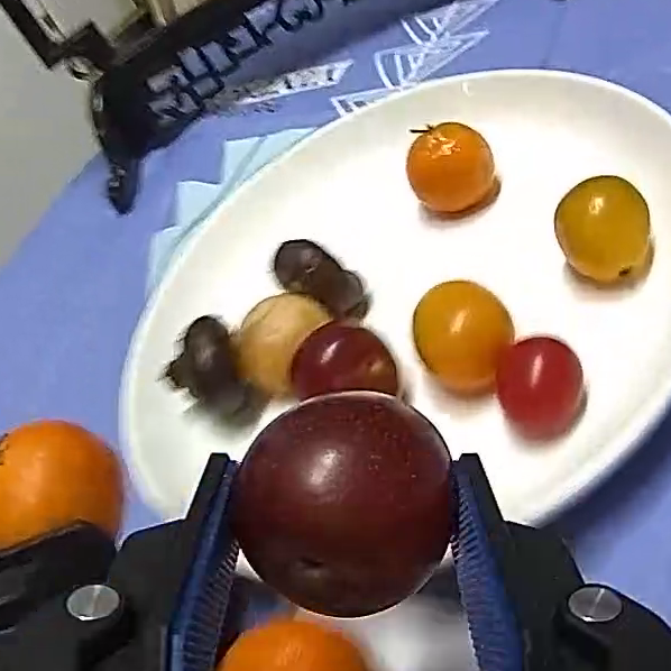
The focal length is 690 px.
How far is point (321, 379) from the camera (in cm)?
23.9
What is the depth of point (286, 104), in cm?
51.8
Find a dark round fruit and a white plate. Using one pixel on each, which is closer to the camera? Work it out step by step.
Dark round fruit: at (339, 498), depth ≈ 10.1 cm
White plate: at (557, 129), depth ≈ 30.6 cm
Compare the depths: 10.1 < 30.6
Closer: dark round fruit
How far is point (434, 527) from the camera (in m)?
0.105
